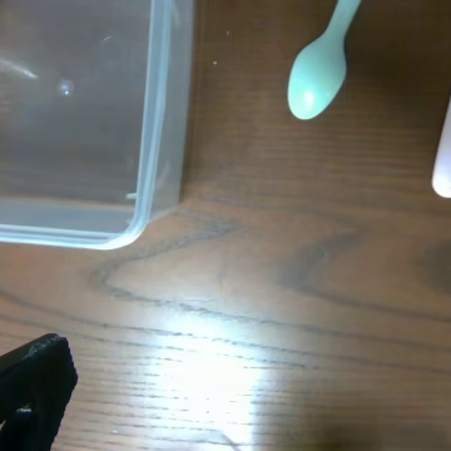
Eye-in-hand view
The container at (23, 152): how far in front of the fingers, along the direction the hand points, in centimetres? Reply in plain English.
Moving straight along its axis, the tool tip reaches the level of the container at (23, 152) after 20.7 centimetres.

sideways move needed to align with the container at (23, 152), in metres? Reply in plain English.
The lateral offset of the container at (23, 152) from the gripper fingertips is 0.169 metres to the left.

